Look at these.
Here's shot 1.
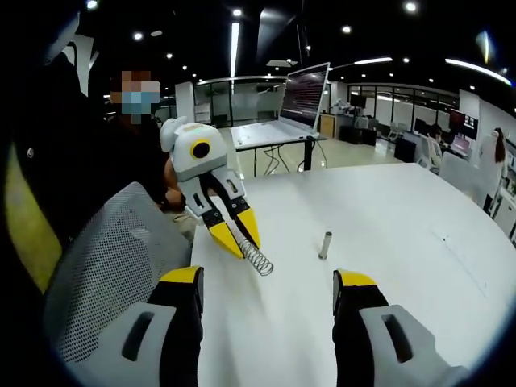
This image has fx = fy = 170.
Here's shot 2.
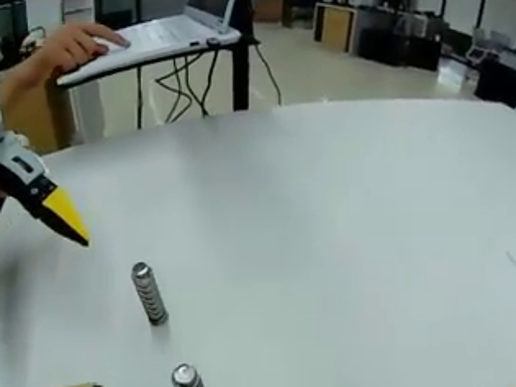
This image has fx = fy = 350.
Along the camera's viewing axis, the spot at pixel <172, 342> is 0.237 m out.
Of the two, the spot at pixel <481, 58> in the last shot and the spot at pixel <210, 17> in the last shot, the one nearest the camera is the spot at pixel <210, 17> in the last shot.
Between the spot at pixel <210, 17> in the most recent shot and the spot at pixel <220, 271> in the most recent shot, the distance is 0.413 m.
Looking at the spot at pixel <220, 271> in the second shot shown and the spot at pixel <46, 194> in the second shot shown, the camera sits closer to the spot at pixel <46, 194> in the second shot shown.
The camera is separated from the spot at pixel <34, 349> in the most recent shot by 0.222 m.
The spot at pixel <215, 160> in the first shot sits 0.224 m from the camera.
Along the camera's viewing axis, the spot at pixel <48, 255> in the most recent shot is 0.315 m out.
